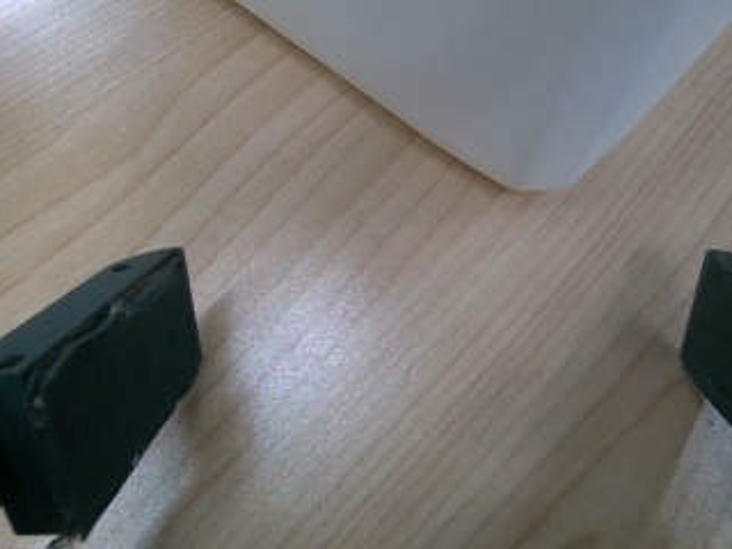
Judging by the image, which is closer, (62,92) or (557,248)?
(557,248)

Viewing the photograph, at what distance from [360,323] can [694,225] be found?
3.03 inches

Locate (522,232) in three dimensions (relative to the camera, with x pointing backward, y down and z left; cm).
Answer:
(-10.6, -0.9, -3.4)

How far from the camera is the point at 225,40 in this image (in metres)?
0.132

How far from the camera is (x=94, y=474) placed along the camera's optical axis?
2.52 inches

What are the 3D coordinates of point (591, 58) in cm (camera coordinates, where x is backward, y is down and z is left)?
(-6.9, -3.1, -3.2)

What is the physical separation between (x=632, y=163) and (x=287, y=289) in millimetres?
84

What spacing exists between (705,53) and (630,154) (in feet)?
0.136

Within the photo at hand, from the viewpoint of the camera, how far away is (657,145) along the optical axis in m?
0.113

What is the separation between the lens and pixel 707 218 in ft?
0.343

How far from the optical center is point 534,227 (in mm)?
107

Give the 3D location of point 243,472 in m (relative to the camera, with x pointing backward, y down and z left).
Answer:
(-0.091, 0.036, 0.022)

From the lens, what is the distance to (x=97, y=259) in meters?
0.110

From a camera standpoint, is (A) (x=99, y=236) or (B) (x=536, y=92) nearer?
(B) (x=536, y=92)

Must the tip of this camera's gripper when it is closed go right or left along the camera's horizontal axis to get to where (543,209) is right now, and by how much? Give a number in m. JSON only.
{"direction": "right", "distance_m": 0.020}

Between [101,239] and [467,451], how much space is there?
3.46 inches

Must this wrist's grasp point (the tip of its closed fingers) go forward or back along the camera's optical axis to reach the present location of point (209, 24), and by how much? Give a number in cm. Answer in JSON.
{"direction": "forward", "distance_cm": 2.5}

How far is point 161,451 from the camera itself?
0.307 feet

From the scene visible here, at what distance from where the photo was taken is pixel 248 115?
12.2cm

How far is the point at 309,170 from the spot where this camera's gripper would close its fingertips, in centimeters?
4.2

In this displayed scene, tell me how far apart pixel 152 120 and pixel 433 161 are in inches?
2.68

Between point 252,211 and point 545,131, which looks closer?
point 545,131

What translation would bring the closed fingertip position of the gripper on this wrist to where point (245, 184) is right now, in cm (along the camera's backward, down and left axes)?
(-0.5, -2.2, 4.7)

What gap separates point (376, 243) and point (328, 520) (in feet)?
0.178

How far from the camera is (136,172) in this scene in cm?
11.8

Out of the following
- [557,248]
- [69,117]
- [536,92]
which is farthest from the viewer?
[69,117]

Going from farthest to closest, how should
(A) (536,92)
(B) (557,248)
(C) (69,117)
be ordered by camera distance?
(C) (69,117) > (B) (557,248) > (A) (536,92)
